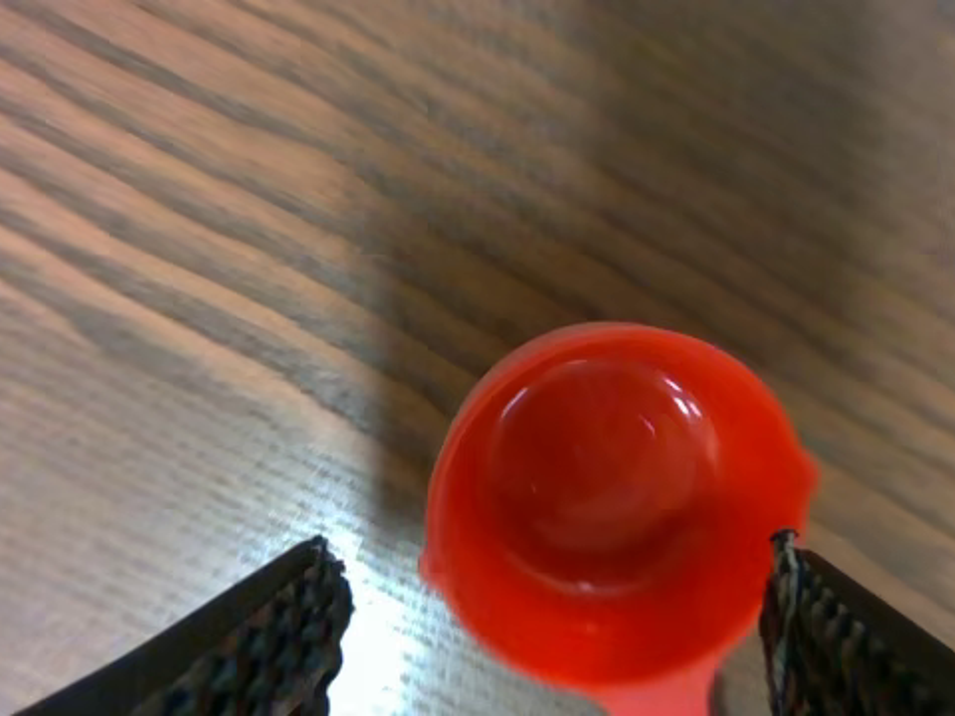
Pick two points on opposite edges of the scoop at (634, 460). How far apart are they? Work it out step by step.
Real size: about 6.5 cm
Edge pixels: (529, 672), (695, 339)
Size in pixels = sqrt((695 - 529)^2 + (672 - 339)^2) = 372 px
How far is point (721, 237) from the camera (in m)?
0.138
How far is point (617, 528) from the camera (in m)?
0.133
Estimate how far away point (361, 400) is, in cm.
13.3
